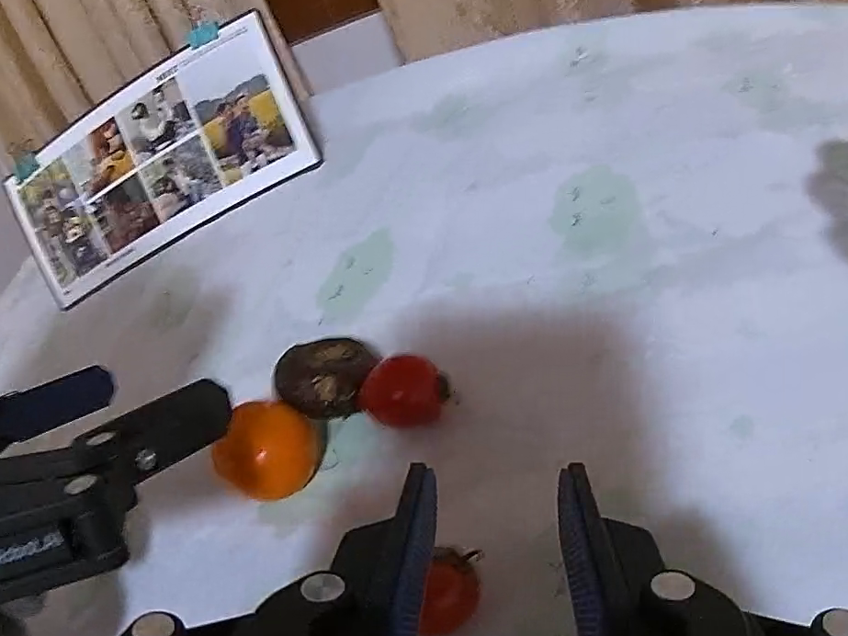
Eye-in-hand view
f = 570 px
**Question:** With the gripper camera view in mind, would the tomato at 403,391 be narrower than 0.015 m?
A) No B) Yes
**Answer:** A

**Question:** The spot occupied by the dark brown round fruit at 322,374 is where the tomato at 403,391 needs to end up; what move in the camera's left/right, up/down and forward/back directions gets it there?
A) 0.032 m to the left; 0.005 m up; 0.011 m forward B) 0.032 m to the right; 0.005 m up; 0.011 m forward
**Answer:** A

